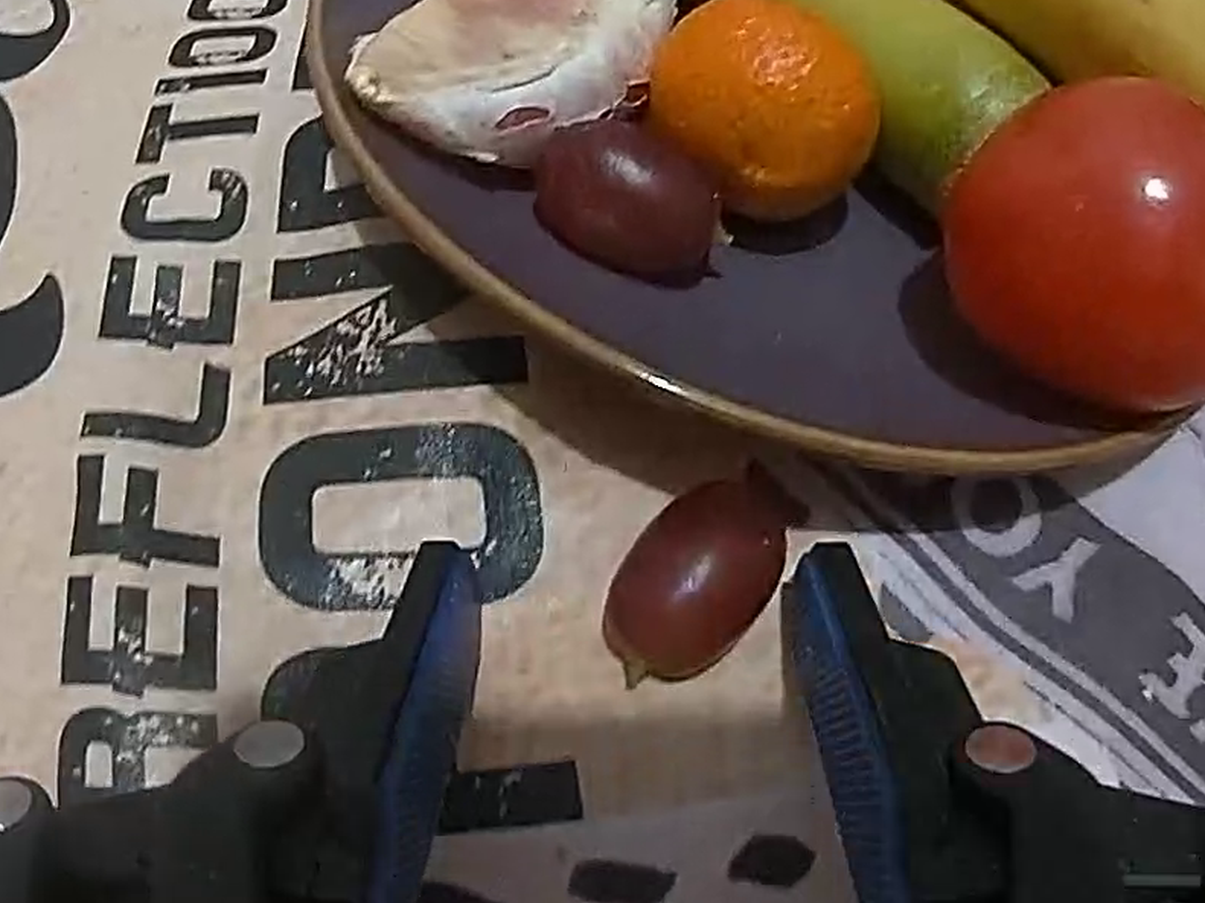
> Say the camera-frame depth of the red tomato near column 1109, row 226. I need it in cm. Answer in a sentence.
The camera sees the red tomato near column 1109, row 226 at a depth of 10.7 cm.
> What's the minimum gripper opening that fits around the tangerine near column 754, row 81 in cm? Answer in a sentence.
The span of the tangerine near column 754, row 81 from edge to edge is 3.6 cm.
